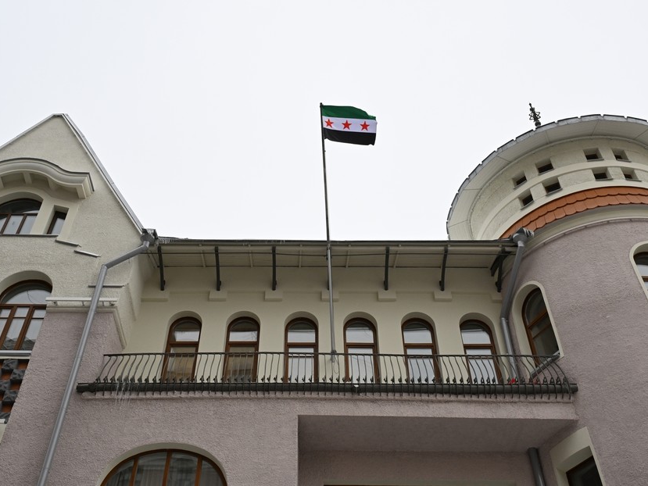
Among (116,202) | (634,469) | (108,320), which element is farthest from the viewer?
(116,202)

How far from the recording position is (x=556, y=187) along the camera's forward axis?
55.0 feet

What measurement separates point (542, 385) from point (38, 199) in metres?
12.7

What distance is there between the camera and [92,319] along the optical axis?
1370 centimetres

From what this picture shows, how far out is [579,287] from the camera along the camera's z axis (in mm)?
13999

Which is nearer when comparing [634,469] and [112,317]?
[634,469]

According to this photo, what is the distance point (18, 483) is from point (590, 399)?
10.6 meters

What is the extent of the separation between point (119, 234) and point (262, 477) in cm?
706

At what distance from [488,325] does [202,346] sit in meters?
6.90

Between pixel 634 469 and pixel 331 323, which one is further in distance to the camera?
pixel 331 323

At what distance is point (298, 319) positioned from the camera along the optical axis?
1616 cm

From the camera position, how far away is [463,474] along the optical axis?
13.4m

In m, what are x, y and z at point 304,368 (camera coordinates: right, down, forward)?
(-0.43, 2.79, 14.51)

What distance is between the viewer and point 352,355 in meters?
14.7

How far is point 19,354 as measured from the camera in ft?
44.0

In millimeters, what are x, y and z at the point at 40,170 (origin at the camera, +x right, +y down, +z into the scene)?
(-7073, -1801, 16303)

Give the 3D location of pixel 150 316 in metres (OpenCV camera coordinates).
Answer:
(-4.18, 1.78, 15.75)

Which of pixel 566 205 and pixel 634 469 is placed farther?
pixel 566 205

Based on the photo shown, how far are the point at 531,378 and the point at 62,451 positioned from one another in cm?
939

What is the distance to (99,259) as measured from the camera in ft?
49.5

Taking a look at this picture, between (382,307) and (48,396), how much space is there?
7.73 m

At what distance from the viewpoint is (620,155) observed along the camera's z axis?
16.9 m

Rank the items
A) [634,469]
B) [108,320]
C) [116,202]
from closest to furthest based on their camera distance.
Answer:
[634,469] → [108,320] → [116,202]
